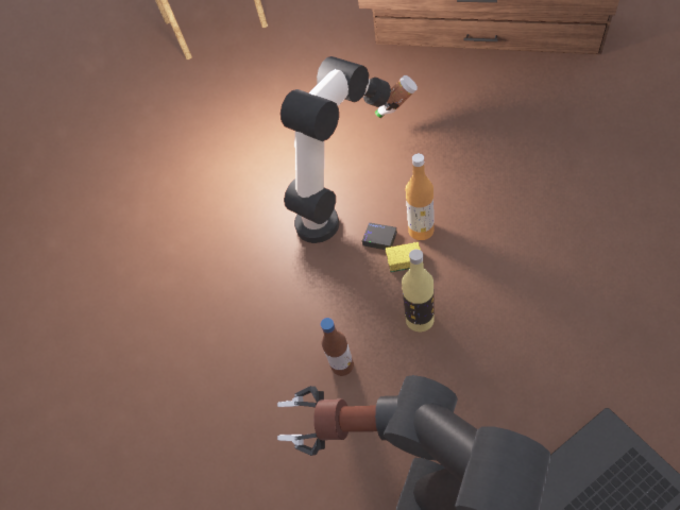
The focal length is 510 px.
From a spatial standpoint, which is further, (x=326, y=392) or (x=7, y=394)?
(x=7, y=394)

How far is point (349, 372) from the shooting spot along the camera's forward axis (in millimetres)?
1310

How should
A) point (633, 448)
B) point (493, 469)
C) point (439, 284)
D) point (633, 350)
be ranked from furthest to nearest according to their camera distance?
1. point (439, 284)
2. point (633, 350)
3. point (633, 448)
4. point (493, 469)

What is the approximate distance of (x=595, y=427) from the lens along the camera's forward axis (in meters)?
1.138

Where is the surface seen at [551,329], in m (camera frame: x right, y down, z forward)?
(0.540, 0.191, 1.299)

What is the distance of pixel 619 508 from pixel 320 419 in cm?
65.7

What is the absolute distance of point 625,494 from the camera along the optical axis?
1.054m

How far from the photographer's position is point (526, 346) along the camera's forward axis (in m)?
1.283

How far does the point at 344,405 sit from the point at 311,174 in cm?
68.8

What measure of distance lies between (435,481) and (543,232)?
88.1 cm

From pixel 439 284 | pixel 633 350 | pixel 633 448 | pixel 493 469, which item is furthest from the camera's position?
pixel 439 284

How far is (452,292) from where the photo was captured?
140.6cm

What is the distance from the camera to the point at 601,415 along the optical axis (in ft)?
3.774

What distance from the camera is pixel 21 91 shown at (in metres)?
2.365

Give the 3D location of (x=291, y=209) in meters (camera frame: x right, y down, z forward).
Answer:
(-0.144, -0.134, 1.518)

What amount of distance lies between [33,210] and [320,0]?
1573 mm

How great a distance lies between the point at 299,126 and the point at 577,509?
1.078m

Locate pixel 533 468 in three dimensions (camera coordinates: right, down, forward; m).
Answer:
(0.246, 0.270, 0.647)

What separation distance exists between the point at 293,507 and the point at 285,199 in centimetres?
81.6

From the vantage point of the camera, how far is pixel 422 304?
1.236 meters

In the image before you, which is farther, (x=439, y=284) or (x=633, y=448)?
(x=439, y=284)

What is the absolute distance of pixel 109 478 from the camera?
1.253m

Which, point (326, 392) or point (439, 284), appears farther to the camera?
point (439, 284)
